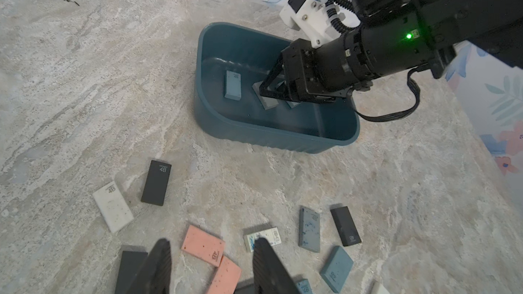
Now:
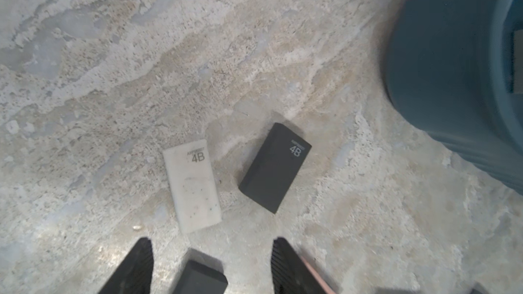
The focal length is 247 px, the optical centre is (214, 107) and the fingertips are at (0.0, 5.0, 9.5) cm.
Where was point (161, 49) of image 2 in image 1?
[81, 149]
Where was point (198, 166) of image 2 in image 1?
[113, 194]
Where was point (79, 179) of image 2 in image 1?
[47, 228]
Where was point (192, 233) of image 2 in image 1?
[120, 234]
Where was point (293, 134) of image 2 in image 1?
[160, 162]
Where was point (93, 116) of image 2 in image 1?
[50, 192]
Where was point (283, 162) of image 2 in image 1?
[158, 178]
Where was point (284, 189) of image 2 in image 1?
[164, 191]
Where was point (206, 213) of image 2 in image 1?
[124, 216]
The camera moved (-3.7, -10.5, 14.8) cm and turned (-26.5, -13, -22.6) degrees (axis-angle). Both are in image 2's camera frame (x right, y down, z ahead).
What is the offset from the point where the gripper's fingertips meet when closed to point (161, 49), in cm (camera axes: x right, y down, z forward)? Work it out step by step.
In image 1: (81, 149)
Lens distortion: small, but non-square pixels can throw off triangulation
Depth ≈ 13.8 cm
Right of the camera ≈ -2.9 cm
Down from the camera ≈ -3.0 cm
From the fingertips = (right, down, depth) - fingertips = (-2.9, -3.0, 13.8) - (0.0, 5.0, 9.5) = (-2.9, -8.0, 4.3) cm
Between the fingers? no
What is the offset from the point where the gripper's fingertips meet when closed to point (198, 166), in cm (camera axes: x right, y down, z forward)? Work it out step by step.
In image 1: (113, 194)
Lens distortion: small
Without the rotation = (113, 194) rotated by (26.5, 13, 22.6) degrees = (173, 46)
Disparity in y = 46 - 166 = -120 px
Pixels from centre = 46 - 107 = -61 px
Depth = (focal length × move down - pixels from centre × move ahead) / disparity = (247 × (-10.5) - (-61) × 14.8) / (-120) = (-2593.5 - (-902.8)) / (-120) = -1690.7 / (-120) = 14.1 cm
Right of the camera ≈ -0.9 cm
Down from the camera ≈ 3.2 cm
From the fingertips = (right, down, depth) - fingertips = (-0.9, 3.2, 14.1) - (0.0, 5.0, 9.5) = (-0.9, -1.8, 4.6) cm
Between the fingers? no
